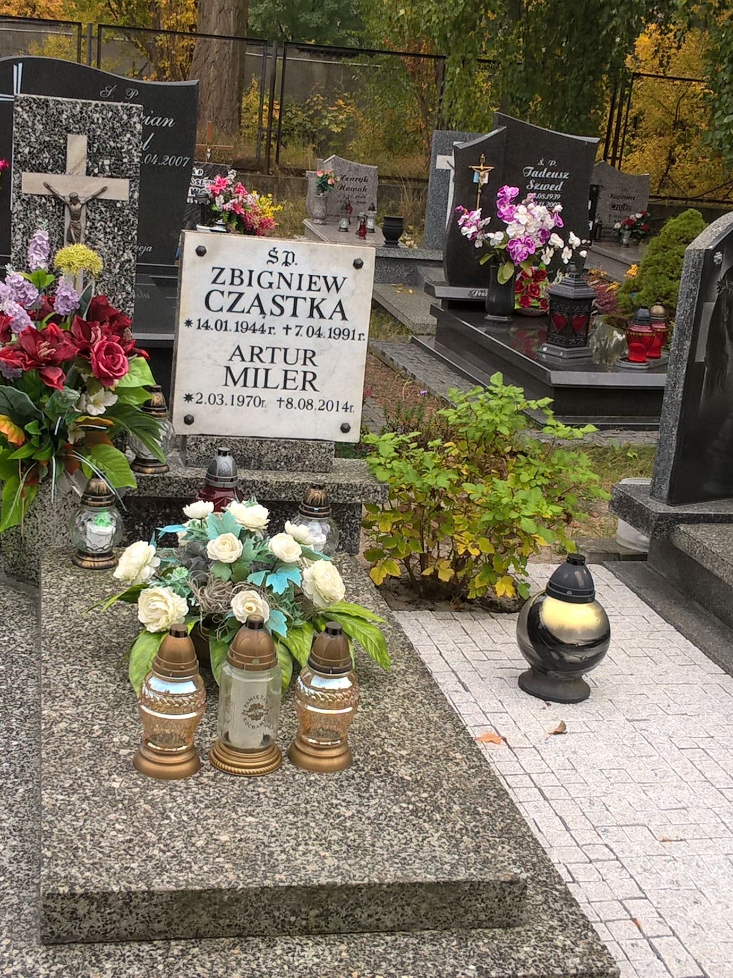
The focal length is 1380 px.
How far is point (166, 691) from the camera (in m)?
2.151
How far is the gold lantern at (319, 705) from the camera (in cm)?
226.8
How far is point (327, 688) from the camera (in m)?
2.213
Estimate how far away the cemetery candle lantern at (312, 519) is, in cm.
325.4
